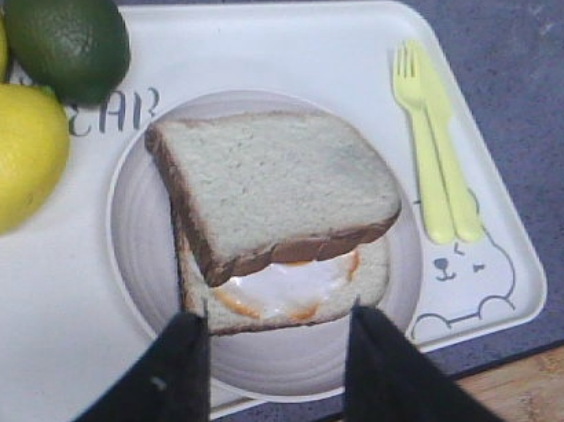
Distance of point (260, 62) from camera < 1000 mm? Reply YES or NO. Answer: YES
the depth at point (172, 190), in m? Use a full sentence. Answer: Point (172, 190) lies at roughly 0.370 m from the camera.
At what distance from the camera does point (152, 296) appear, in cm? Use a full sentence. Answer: The depth of point (152, 296) is 38.1 cm.
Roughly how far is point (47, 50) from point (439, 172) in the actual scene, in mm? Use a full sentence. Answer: The direct distance between point (47, 50) and point (439, 172) works out to 277 mm.
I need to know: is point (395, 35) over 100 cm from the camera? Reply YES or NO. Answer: NO
